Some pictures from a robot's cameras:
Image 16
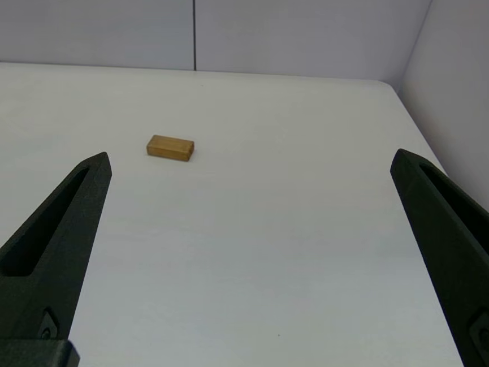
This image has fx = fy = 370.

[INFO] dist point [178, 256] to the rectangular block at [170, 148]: 6.5 inches
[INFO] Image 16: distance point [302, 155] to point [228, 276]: 8.7 inches
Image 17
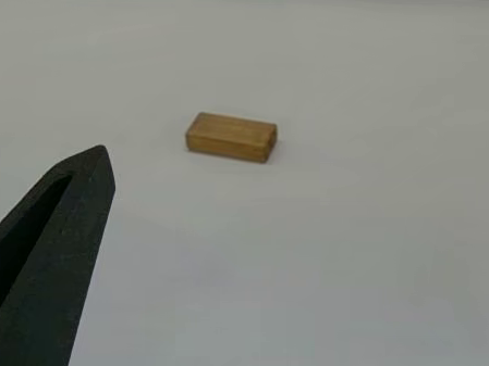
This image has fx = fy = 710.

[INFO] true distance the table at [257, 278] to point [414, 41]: 12.2 inches
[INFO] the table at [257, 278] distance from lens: 15.9 inches
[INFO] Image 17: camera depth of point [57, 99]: 22.1 inches
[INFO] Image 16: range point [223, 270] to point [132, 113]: 12.7 inches
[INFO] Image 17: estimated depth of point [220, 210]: 17.7 inches
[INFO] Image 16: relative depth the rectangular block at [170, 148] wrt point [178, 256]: 4.3 inches
